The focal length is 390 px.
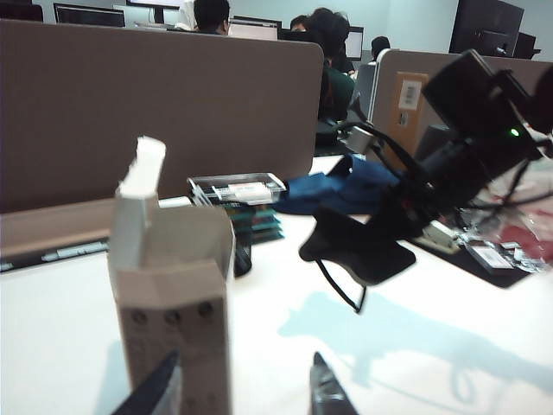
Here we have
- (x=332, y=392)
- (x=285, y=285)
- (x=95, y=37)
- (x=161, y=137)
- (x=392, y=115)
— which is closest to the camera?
(x=332, y=392)

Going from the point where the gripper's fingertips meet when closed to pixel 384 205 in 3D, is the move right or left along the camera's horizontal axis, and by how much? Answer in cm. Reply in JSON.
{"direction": "right", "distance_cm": 11.4}

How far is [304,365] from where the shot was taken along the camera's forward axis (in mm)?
452

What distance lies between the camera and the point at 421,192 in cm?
38.6

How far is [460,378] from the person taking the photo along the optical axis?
1.472 feet

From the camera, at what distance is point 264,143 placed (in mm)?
923

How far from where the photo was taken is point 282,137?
3.103ft

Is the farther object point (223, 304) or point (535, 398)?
point (535, 398)

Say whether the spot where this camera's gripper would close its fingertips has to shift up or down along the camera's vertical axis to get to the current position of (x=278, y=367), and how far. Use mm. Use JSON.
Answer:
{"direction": "down", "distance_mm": 142}

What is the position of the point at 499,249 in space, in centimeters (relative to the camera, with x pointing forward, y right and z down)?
(72.3, 39.6, 7.5)

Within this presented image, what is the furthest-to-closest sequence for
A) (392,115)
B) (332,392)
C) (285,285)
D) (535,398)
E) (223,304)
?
1. (392,115)
2. (285,285)
3. (535,398)
4. (223,304)
5. (332,392)

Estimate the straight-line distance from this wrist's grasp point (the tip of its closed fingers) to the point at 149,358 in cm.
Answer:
23.1

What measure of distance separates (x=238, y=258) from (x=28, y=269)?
0.318 metres

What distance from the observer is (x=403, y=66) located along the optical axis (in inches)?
41.78

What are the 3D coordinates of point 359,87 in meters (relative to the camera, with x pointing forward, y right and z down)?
(1.402, 0.271, -0.431)

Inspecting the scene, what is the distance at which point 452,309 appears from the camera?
1.870 feet

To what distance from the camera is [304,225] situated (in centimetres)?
80.8

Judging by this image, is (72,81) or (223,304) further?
(72,81)

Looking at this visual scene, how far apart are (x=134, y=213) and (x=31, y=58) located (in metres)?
0.517

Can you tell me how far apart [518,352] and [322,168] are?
31.12 inches

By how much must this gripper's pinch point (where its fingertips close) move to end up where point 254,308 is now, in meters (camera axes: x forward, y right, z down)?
(0.449, -0.032, 0.100)

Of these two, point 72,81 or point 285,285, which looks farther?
point 72,81

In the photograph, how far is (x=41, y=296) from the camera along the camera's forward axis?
1.772ft

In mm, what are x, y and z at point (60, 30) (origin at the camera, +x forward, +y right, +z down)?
(621, -354, -281)

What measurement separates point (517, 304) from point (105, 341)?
0.575 meters

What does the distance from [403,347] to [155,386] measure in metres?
0.464

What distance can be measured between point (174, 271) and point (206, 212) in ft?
0.411
